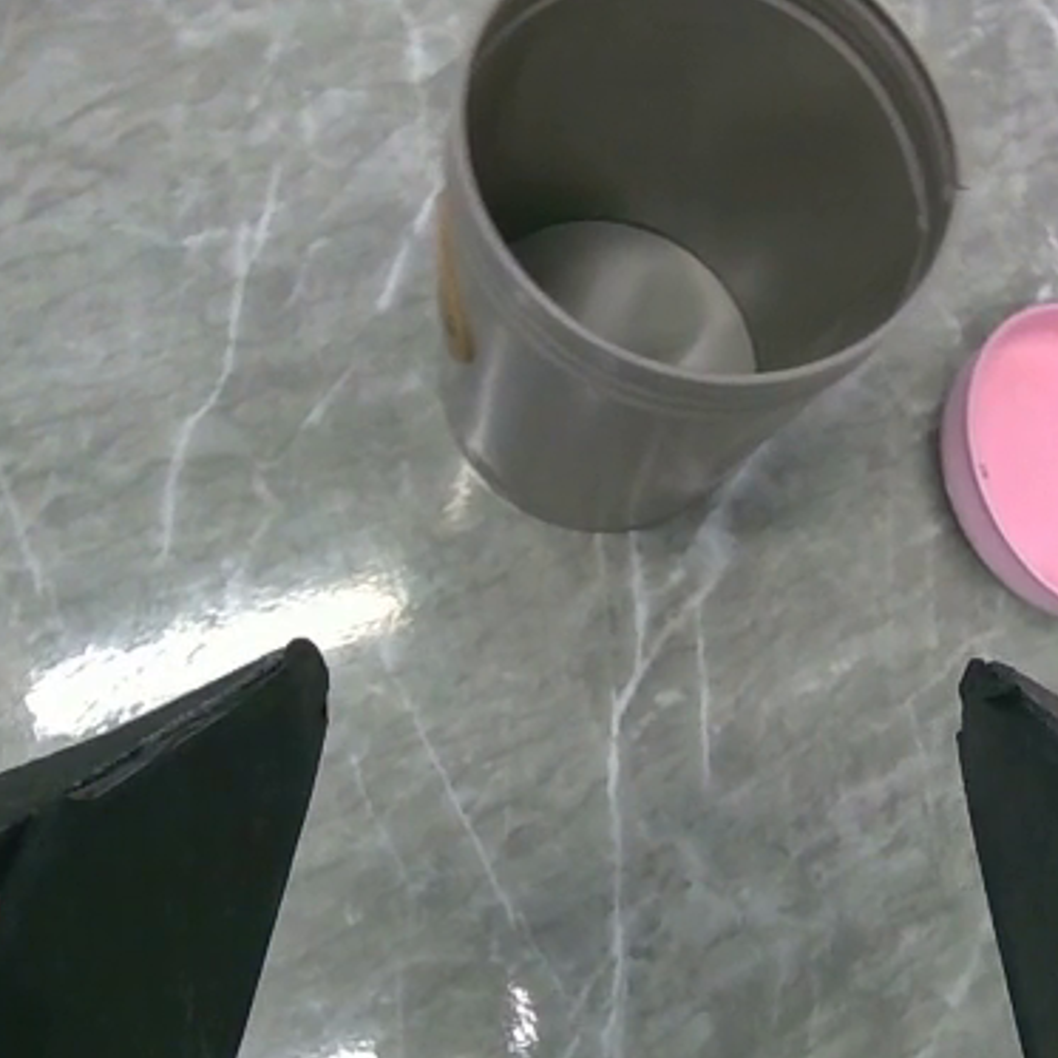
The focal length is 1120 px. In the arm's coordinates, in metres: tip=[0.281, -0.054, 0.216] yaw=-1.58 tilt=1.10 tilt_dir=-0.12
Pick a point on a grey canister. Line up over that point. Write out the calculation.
Grey canister: at (696, 202)
Spot straight below the gripper: (518, 735)
Error right in the image ≈ 0.043 m
Error up in the image ≈ 0.161 m
Image right, in the arm's axes = (cos(yaw), sin(yaw)) = (cos(-1.58), sin(-1.58)) = (-0.009, -1.000)
Image up, in the arm's axes = (-sin(yaw), cos(yaw)) = (1.000, -0.009)
Move = error right × image right + error up × image up = 0.043 × (-0.009, -1.000) + 0.161 × (1.000, -0.009) = (0.161, -0.044) m
New position = tip + move = (0.281, -0.054) + (0.161, -0.044) = (0.442, -0.098) m
Distance to move = √(0.161² + (-0.044)²) = 0.167 m
Lined up already (within 0.02 m)? 0.167 ≥ 0.02, so no
